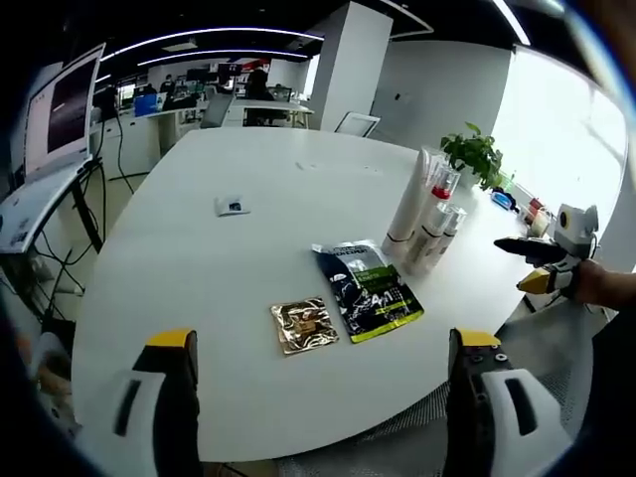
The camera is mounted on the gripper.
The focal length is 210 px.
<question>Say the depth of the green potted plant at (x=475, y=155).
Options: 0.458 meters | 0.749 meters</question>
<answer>0.749 meters</answer>
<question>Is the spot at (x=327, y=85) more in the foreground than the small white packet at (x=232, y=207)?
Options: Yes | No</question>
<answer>No</answer>
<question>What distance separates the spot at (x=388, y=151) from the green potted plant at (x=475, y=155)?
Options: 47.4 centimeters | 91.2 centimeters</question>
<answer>47.4 centimeters</answer>
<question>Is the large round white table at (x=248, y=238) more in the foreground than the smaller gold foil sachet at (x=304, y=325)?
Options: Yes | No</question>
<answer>No</answer>
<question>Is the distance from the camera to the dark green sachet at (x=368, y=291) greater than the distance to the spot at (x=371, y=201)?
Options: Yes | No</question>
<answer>No</answer>
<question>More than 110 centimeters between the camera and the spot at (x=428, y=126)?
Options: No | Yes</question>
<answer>Yes</answer>
